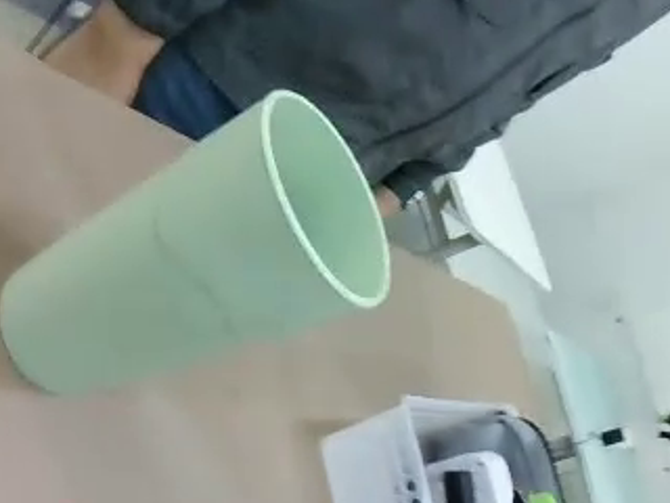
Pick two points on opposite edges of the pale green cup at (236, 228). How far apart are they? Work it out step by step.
Physical size ≈ 17.1 cm
Edges: (1, 305), (368, 185)
Size in the image = √((368 - 1)² + (305 - 185)²) = 386 px
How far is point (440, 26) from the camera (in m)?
0.602
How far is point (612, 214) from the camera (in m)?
3.440
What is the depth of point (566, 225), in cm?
358.1
